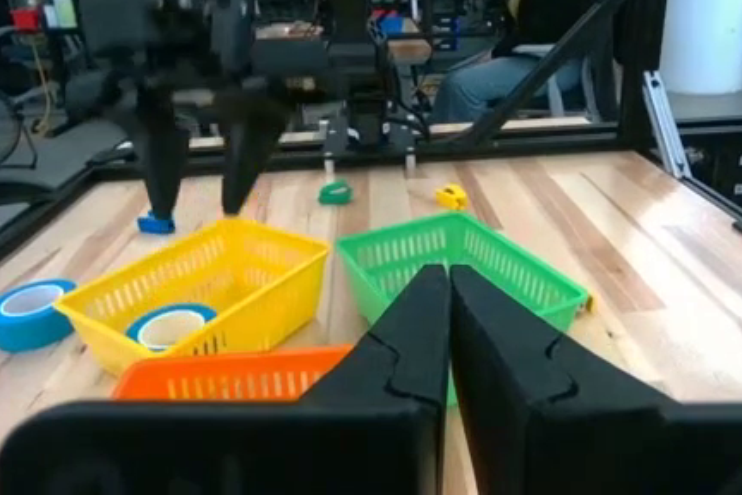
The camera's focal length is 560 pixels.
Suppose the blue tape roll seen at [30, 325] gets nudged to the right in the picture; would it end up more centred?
yes
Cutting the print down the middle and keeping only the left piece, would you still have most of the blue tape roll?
yes
